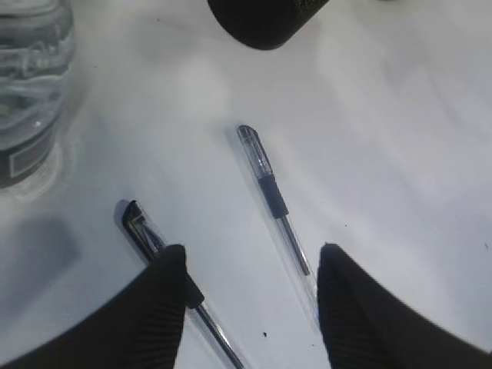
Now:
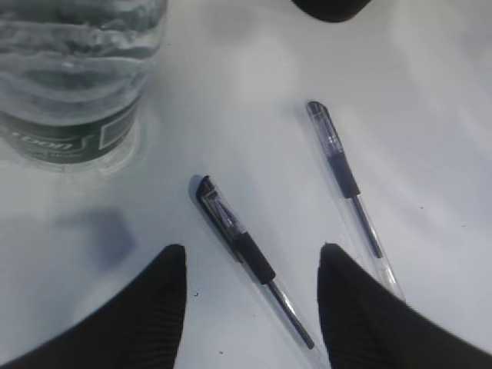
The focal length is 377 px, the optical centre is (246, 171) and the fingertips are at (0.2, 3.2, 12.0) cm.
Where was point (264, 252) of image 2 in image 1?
[192, 275]
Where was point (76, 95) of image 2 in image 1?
out of view
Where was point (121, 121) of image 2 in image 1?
[33, 148]
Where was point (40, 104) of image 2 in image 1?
out of view
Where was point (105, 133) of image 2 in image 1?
[15, 162]
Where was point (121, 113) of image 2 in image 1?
[31, 142]
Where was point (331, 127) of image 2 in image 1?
[261, 150]
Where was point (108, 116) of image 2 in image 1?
[15, 146]
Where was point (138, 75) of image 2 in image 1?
[51, 100]
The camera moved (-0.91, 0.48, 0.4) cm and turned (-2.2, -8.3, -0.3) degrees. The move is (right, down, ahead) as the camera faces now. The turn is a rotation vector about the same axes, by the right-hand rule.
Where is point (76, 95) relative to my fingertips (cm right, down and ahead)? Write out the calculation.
Same point in image 1: out of view, so can't triangulate
Estimated depth: about 10.2 cm
Right of the camera = (x - centre x) * depth / focal length = (76 - 246) * 10.2 / 377 = -4.6 cm
Down from the camera = (y - centre y) * depth / focal length = (95 - 171) * 10.2 / 377 = -2.1 cm
From the fingertips = (right, down, depth) - fingertips = (-4.6, -2.1, 10.2) - (0.2, 3.2, 12.0) = (-4.8, -5.3, -1.8) cm
Between the fingers? no
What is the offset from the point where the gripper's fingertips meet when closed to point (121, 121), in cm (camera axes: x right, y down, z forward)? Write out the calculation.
Same point in image 1: (33, 148)
Lens distortion: small
Corrected for the turn = (33, 148) rotated by (2.2, 8.3, 0.3) degrees = (100, 135)
Shift in x = 100 - 121 = -21 px
Pixels from centre = 100 - 246 = -146 px
Depth = (focal length * move right - pixels from centre * move ahead) / shift = (377 * (-0.91) - (-146) * 0.4) / (-21) = (-343.07 - (-58.4)) / (-21) = -284.67 / (-21) = 13.6 cm
Right of the camera = (x - centre x) * depth / focal length = (121 - 246) * 13.6 / 377 = -4.5 cm
Down from the camera = (y - centre y) * depth / focal length = (121 - 171) * 13.6 / 377 = -1.8 cm
From the fingertips = (right, down, depth) - fingertips = (-4.5, -1.8, 13.6) - (0.2, 3.2, 12.0) = (-4.7, -5.0, 1.6) cm
Between the fingers? no
